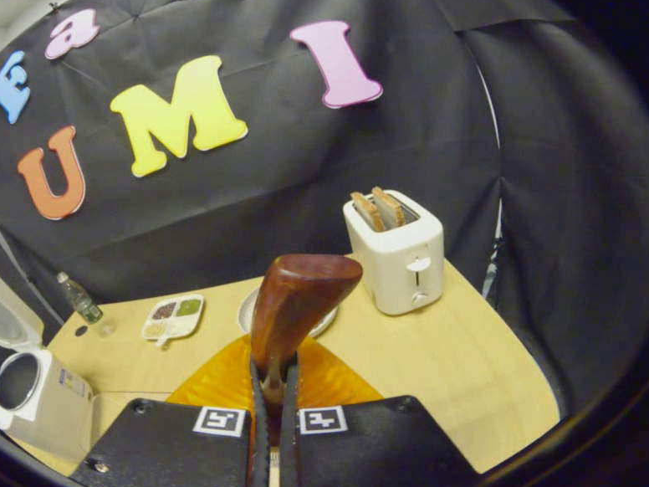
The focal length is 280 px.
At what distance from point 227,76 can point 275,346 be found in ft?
2.45

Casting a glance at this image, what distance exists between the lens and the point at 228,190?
67.0 centimetres

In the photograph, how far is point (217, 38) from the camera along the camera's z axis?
1.622 feet

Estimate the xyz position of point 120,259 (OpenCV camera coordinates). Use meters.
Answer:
(-0.643, 0.071, 0.678)

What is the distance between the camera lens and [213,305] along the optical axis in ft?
1.91

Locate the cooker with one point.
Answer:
(34, 396)

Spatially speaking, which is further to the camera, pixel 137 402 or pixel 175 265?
pixel 175 265

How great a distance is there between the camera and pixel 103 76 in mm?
443

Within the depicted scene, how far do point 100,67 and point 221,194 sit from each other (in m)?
0.65

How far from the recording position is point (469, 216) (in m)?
0.80

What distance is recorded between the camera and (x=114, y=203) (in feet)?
2.01

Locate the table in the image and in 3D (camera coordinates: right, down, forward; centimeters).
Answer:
[448,374], at (19.0, 21.0, 31.3)

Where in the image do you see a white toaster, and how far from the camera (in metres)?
(398, 257), 0.379 metres

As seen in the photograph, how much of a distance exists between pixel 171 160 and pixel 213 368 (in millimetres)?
706

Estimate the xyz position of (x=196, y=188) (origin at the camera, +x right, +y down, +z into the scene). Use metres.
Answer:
(-0.342, -0.168, 0.654)

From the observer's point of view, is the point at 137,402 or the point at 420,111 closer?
the point at 137,402

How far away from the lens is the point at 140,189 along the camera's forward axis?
620 mm

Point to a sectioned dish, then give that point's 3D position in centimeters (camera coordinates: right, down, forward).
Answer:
(172, 317), at (-34.9, 20.8, 54.5)

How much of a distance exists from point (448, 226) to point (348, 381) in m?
0.81

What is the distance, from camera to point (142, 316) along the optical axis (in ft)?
1.90

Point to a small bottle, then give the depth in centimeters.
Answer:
[80, 299], 44.6 centimeters

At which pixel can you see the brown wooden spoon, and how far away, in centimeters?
(299, 299), 8.5 centimeters

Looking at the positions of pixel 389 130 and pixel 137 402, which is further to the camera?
pixel 389 130
